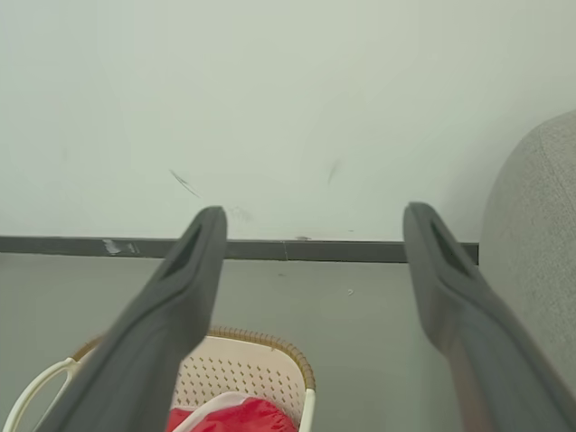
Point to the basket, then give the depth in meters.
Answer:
[244, 372], 0.544 meters

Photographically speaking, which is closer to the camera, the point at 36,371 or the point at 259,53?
the point at 259,53

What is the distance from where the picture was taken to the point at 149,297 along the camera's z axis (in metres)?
0.083

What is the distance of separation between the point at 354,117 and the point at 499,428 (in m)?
0.580

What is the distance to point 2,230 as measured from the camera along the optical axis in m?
0.946

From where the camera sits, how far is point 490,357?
2.76 inches

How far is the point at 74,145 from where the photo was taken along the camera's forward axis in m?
0.752

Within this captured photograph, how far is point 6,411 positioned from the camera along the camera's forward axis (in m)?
0.659

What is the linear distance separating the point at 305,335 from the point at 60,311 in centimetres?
45.1

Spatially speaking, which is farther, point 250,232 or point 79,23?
point 250,232

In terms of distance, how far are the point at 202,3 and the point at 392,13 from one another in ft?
0.780

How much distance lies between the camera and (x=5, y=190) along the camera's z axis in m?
0.859

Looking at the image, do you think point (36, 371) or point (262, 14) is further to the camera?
point (36, 371)

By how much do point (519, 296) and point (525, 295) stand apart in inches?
0.58

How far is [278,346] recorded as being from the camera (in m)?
0.490

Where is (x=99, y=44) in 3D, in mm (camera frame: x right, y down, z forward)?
(-267, -243, 623)

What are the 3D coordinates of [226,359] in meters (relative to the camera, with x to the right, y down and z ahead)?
(-0.073, 0.171, 0.539)

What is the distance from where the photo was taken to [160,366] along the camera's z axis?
0.075 metres
